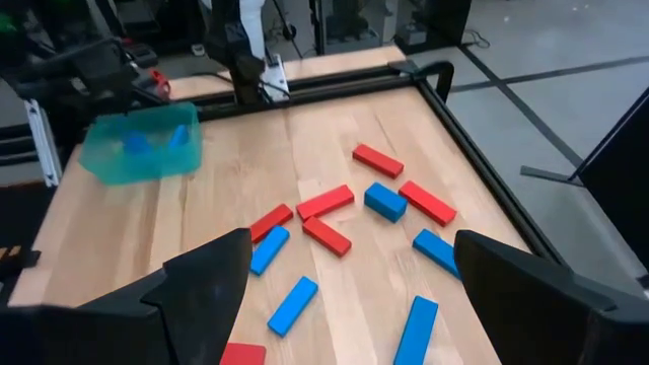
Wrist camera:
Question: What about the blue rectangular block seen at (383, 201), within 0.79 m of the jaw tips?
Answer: Yes.

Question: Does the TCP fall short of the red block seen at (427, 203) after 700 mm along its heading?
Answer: No.

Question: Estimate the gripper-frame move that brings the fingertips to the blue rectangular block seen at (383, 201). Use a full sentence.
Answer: The TCP reaches the blue rectangular block seen at (383, 201) after a tool-frame translation of 0.075 m right, 0.141 m down and 0.356 m forward.

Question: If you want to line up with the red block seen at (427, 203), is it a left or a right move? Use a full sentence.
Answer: With respect to the fingers, the red block seen at (427, 203) is located on the right.

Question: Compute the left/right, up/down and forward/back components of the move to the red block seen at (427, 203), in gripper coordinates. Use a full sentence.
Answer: The TCP reaches the red block seen at (427, 203) after a tool-frame translation of 0.144 m right, 0.149 m down and 0.366 m forward.

